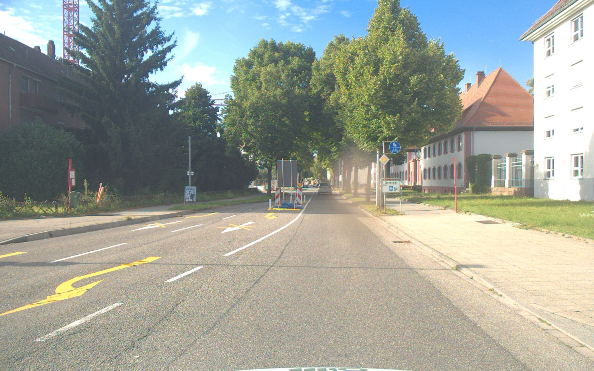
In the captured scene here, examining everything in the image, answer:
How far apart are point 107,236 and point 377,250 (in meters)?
7.71

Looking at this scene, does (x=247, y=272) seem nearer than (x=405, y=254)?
Yes

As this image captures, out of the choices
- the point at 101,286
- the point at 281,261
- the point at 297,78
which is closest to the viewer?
the point at 101,286

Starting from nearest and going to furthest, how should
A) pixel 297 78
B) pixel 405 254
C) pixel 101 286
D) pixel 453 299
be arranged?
pixel 453 299 → pixel 101 286 → pixel 405 254 → pixel 297 78

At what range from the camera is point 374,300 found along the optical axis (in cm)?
684

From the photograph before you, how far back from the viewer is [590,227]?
47.6 ft

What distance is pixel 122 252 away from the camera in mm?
11132

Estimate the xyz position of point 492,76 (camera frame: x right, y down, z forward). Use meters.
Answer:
(22.75, -12.06, 59.51)

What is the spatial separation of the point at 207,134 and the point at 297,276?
52254 millimetres

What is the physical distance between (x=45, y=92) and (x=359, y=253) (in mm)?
35627

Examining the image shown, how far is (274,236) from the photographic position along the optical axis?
1480 cm

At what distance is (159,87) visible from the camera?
3997 centimetres

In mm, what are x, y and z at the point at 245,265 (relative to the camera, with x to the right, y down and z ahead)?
(-1104, 1535, 9716)

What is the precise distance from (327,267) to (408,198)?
31.9m

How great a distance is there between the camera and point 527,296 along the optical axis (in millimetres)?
7137

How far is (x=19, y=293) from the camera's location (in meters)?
6.90

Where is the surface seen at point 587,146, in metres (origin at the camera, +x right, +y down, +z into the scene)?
(17.05, -2.04, 29.86)

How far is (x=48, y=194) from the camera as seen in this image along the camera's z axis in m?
30.1

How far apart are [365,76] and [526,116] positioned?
120ft

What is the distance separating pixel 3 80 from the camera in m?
33.7

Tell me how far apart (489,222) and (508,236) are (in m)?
5.02

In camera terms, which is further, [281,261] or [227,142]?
[227,142]

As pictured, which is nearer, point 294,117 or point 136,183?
point 136,183
